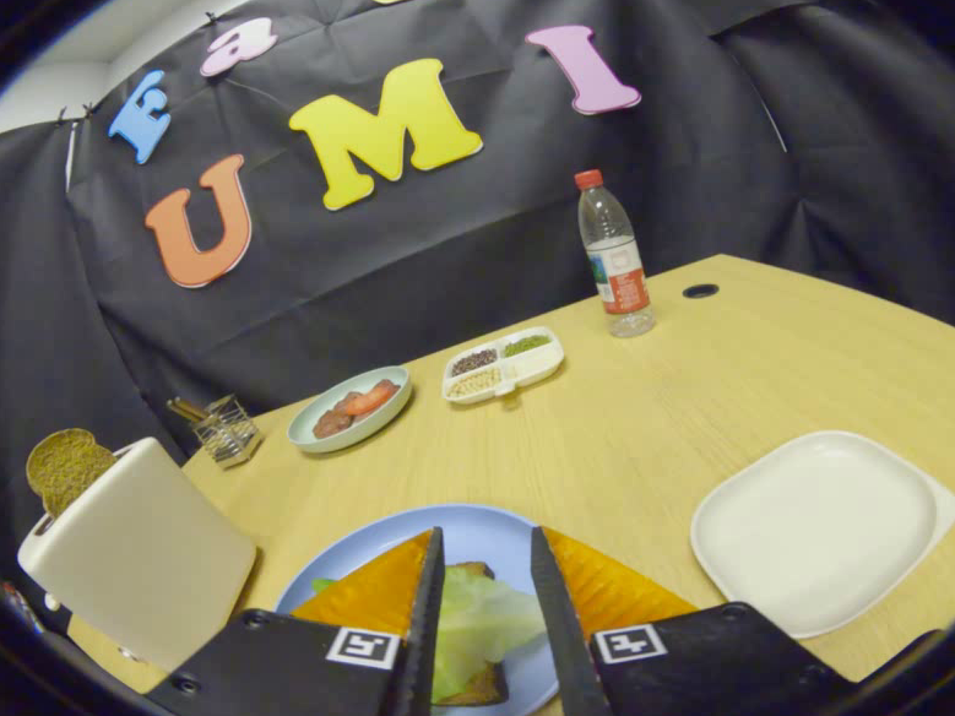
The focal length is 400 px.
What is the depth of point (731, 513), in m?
0.181
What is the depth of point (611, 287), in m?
0.454
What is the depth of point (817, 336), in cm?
29.4
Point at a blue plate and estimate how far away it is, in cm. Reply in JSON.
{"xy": [486, 527], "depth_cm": 23.4}
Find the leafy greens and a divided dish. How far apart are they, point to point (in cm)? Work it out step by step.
Leafy greens: at (479, 625), depth: about 14.5 cm
Divided dish: at (504, 364), depth: about 51.0 cm
Offset in the image plane: about 13.5 cm
Depth offset = 51.0 - 14.5 = 36.5 cm
Total distance = sqrt(offset in the image plane^2 + depth offset^2) = sqrt(13.5^2 + 36.5^2) = 38.9 cm
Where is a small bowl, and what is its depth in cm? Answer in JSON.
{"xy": [351, 408], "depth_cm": 54.2}
